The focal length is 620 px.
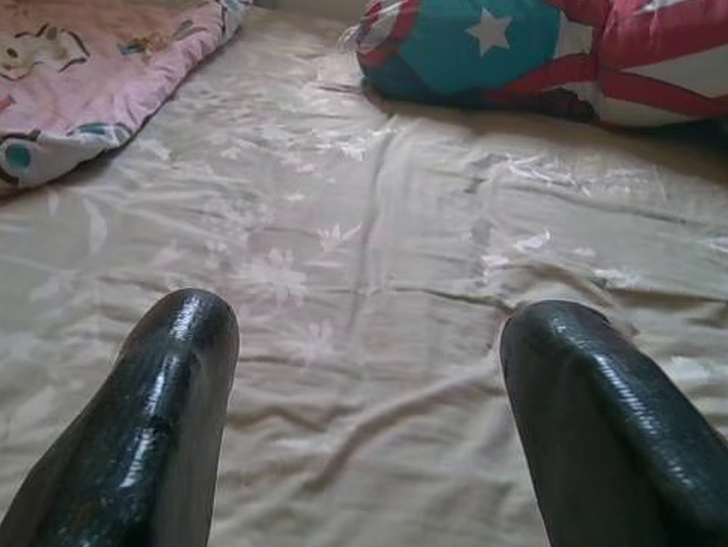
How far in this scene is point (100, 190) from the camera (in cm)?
70.7

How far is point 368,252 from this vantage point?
69.3 cm

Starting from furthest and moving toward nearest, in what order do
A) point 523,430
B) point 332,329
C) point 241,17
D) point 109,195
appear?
point 241,17, point 109,195, point 332,329, point 523,430

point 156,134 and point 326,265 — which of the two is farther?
point 156,134

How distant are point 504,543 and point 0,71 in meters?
0.920

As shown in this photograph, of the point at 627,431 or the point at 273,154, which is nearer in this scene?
the point at 627,431

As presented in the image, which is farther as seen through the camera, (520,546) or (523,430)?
(520,546)

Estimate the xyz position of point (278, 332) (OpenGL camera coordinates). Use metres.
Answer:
(-0.082, -0.055, -0.563)

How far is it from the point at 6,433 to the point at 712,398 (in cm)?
61.2

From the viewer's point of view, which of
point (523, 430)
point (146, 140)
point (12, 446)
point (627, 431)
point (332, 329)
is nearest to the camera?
point (627, 431)

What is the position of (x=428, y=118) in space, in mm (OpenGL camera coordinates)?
(102, 253, -1004)

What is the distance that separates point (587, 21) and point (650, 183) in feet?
0.906

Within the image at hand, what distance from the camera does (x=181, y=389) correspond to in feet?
0.231

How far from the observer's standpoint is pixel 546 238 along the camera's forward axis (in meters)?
0.769

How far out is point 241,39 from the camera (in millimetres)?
1175

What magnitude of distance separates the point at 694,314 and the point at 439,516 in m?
0.422

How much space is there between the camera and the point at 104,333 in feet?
1.717

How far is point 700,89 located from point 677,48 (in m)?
0.071

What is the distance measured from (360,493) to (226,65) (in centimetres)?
85.4

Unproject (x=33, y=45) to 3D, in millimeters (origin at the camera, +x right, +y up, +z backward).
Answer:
(-536, 370, -955)

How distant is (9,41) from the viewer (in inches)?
37.54

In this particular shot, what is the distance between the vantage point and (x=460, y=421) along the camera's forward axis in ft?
1.678

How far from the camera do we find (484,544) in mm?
423
